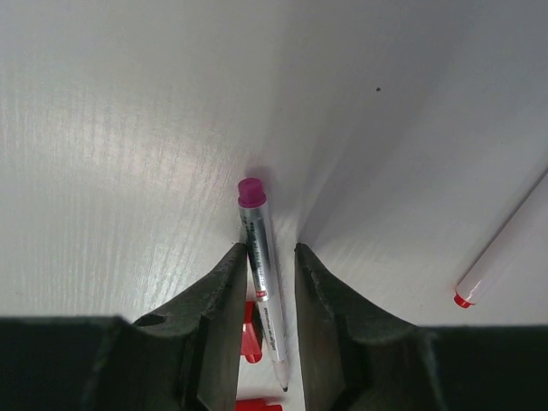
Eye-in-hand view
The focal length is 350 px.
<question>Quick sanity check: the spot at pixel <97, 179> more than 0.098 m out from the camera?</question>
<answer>yes</answer>
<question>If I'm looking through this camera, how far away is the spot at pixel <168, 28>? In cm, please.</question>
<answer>Depth: 10.6 cm.</answer>
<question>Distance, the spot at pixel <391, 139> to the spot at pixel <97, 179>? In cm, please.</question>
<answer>About 11.0 cm.</answer>
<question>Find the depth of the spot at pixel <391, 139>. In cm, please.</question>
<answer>About 12.2 cm.</answer>
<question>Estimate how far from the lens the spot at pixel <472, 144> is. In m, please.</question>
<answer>It's roughly 0.122 m from the lens.</answer>
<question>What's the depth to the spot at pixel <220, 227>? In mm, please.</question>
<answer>Maybe 145 mm.</answer>
